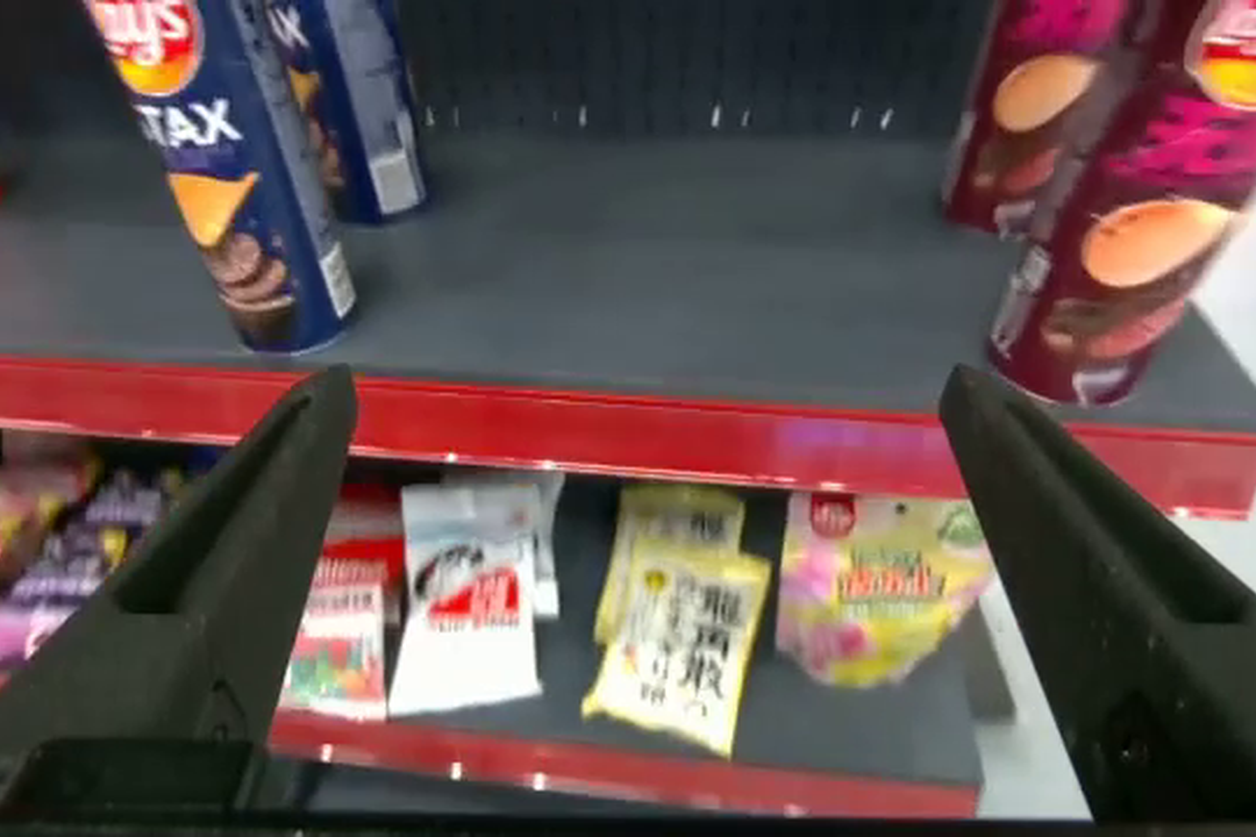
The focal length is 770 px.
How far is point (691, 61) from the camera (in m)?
0.550
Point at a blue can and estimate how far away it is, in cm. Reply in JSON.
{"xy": [194, 47], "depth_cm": 28.5}
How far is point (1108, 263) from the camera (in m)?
0.293
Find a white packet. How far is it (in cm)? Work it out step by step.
Pixel: (466, 659)
Edge pixels: (465, 489), (465, 705)
Apparent size = 705 - 489 = 216 px
True size ≈ 21.3 cm
Distance = focal length * true size / apparent size = 770 * 21.3 / 216 = 75.9 cm
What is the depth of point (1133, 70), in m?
0.257
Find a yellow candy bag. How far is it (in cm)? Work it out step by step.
Pixel: (668, 687)
Edge pixels: (621, 622), (748, 658)
Apparent size = sqrt((748 - 621)^2 + (658 - 622)^2) = 132 px
True size ≈ 11.9 cm
Distance = focal length * true size / apparent size = 770 * 11.9 / 132 = 69.4 cm
